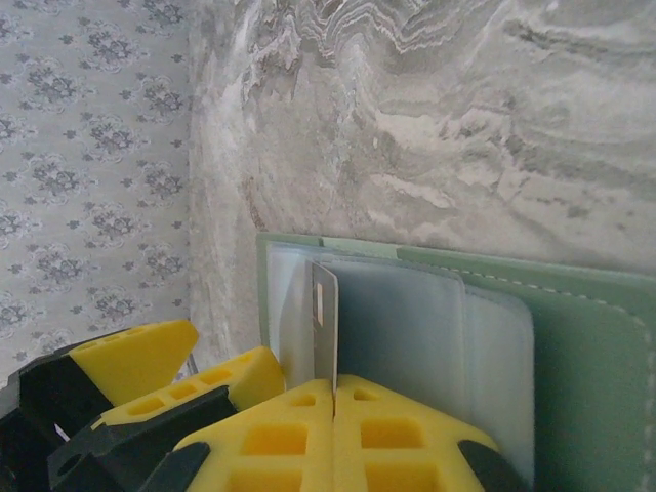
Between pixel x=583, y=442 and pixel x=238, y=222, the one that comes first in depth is pixel x=583, y=442.
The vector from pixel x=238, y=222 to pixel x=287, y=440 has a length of 0.206 metres.
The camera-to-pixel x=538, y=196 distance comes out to 0.065 metres.
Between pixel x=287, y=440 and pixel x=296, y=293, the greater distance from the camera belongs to pixel x=296, y=293.
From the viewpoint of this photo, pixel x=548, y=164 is 0.063 metres away.
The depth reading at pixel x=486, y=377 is 0.072 metres.
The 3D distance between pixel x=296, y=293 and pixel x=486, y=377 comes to 0.088 metres.
